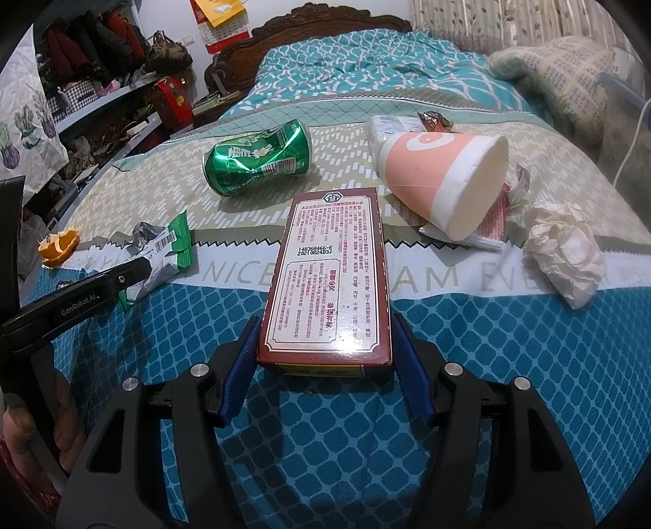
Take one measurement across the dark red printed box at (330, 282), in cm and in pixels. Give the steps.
Actual size ≈ 5.7 cm
Endpoints: (270, 286), (386, 280)
Size in the image = √((386 − 270)² + (286 − 280)²) = 116 px
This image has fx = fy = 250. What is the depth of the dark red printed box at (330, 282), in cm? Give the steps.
Distance = focal length × actual size ÷ size in the image = 250 × 5.7 ÷ 116 = 12.3 cm
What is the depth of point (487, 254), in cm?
14.0
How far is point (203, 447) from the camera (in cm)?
4.3
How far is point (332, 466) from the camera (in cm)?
8.4
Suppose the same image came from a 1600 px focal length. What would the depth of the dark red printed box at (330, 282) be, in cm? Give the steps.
Distance = focal length × actual size ÷ size in the image = 1600 × 5.7 ÷ 116 = 78.6 cm
